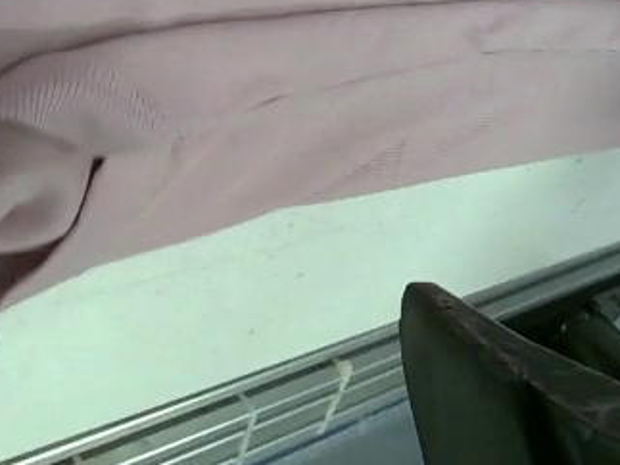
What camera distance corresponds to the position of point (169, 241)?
0.270 m

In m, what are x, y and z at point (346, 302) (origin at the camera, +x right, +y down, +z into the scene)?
(0.018, 0.036, 0.398)

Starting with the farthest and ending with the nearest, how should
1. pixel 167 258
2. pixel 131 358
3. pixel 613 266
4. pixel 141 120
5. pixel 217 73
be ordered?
1. pixel 613 266
2. pixel 131 358
3. pixel 167 258
4. pixel 217 73
5. pixel 141 120

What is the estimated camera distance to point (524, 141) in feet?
1.255

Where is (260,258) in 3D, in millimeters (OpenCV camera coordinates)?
(-22, 11, 324)

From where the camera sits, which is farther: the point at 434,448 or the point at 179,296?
the point at 179,296

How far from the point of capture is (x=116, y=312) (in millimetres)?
291

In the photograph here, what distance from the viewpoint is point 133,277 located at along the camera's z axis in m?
0.283

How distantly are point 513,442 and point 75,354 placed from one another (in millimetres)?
232

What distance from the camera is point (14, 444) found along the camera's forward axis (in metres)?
0.312

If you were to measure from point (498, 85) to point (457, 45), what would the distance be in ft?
0.150

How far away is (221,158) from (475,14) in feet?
0.368

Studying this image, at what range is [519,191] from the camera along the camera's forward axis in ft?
1.404

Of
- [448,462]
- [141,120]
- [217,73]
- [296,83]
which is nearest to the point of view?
[448,462]

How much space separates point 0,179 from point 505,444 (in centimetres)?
15.0

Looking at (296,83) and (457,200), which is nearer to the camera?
(296,83)

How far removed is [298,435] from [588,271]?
9.89 inches

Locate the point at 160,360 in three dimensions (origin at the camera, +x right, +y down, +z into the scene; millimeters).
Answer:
(-67, 57, 332)

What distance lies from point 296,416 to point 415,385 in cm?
33.7

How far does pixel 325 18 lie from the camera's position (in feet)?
0.816

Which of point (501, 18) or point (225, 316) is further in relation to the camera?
point (225, 316)

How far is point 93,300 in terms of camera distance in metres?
0.278

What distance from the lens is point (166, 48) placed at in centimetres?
21.6
